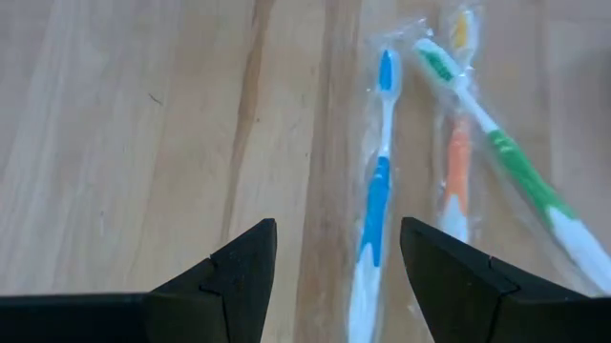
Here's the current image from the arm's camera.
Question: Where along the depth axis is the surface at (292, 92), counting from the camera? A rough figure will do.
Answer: 19 centimetres

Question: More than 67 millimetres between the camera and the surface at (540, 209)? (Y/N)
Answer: Y

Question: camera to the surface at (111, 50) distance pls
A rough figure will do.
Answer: 20 centimetres

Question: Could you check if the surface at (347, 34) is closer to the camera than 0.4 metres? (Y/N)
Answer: Y

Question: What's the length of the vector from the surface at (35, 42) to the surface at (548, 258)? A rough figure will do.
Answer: 34 centimetres

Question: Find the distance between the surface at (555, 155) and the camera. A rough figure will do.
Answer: 18 centimetres

